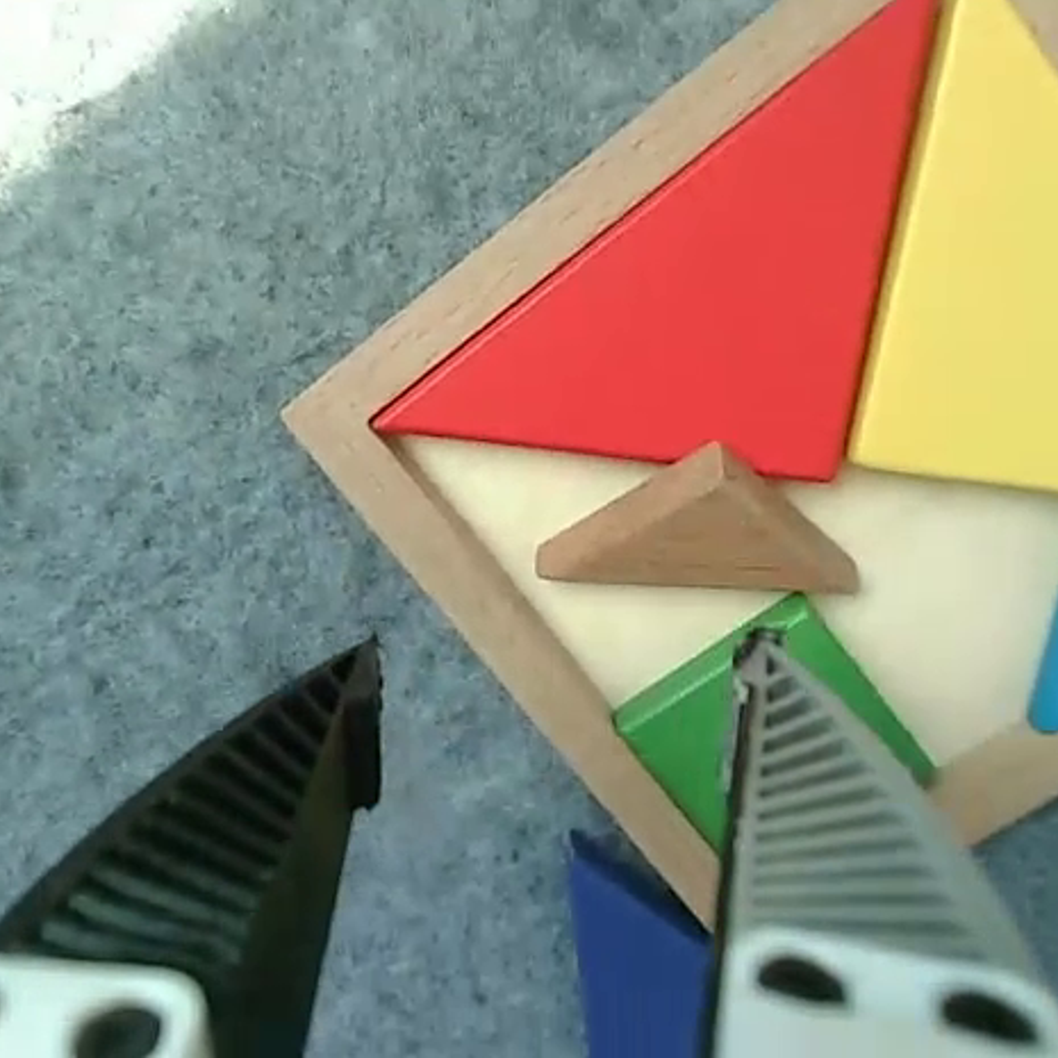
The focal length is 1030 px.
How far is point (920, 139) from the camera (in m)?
0.135
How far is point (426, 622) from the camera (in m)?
0.170
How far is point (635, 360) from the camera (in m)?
0.146
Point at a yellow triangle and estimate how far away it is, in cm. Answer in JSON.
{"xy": [1020, 351], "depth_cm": 13.9}
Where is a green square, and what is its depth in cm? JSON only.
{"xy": [672, 722], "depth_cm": 16.1}
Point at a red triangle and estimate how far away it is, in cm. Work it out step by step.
Position in the image: (711, 319)
Endpoints: (650, 197), (845, 440)
Apparent size = sqrt((845 - 650)^2 + (440 - 197)^2) = 312 px
Real size ≈ 4.3 cm
Depth = focal length * real size / apparent size = 1030 * 4.3 / 312 = 14.2 cm
